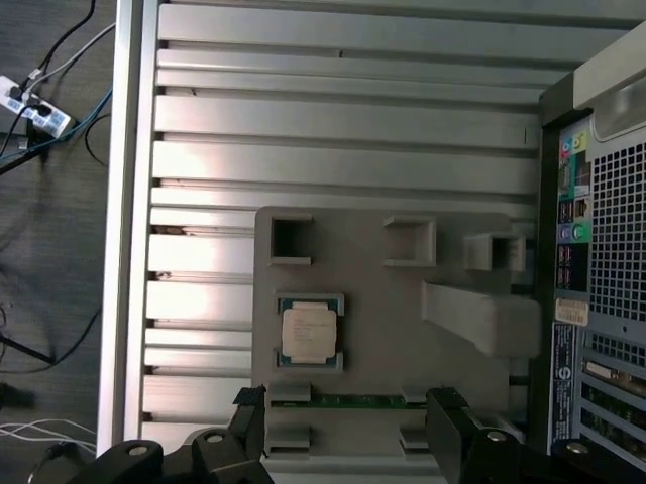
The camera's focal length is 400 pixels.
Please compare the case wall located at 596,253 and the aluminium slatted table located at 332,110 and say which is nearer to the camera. Between the case wall located at 596,253 and the aluminium slatted table located at 332,110, the one that comes first in depth is the case wall.
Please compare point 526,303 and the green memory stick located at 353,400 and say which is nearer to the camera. Between point 526,303 and the green memory stick located at 353,400, the one that comes first in depth is point 526,303.
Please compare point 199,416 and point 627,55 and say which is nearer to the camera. Between point 199,416 and point 627,55, the one that comes first in depth is point 627,55.
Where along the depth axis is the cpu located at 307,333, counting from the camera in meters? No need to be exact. The image puts the cpu located at 307,333 at a depth of 0.32 m.
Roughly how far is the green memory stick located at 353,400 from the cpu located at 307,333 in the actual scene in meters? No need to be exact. Taking depth into account, the green memory stick located at 353,400 and the cpu located at 307,333 are 0.07 m apart.
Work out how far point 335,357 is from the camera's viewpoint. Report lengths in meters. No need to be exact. Point 335,357 has a depth from the camera of 0.32 m.
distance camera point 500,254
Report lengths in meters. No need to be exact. Point 500,254 appears at a camera distance of 0.32 m.
